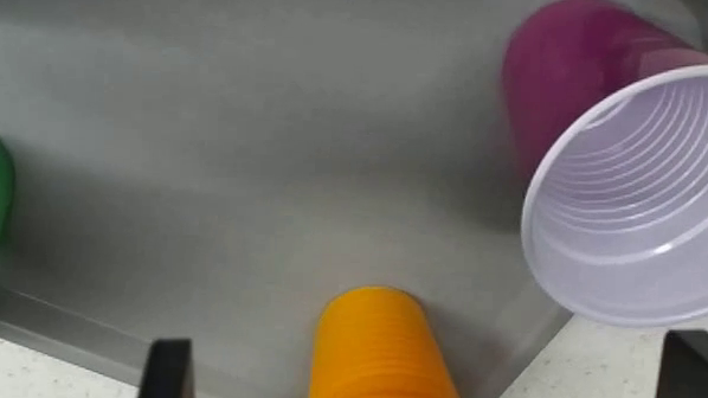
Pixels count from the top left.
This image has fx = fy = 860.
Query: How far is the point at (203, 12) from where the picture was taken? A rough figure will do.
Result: Roughly 36 centimeters from the viewpoint.
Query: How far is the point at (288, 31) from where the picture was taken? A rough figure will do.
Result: Roughly 36 centimeters from the viewpoint.
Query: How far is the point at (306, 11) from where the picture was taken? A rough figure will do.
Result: Roughly 36 centimeters from the viewpoint.
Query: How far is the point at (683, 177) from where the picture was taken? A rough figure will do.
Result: Roughly 34 centimeters from the viewpoint.
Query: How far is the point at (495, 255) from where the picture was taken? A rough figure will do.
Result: Roughly 43 centimeters from the viewpoint.
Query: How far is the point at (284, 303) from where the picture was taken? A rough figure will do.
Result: Roughly 44 centimeters from the viewpoint.
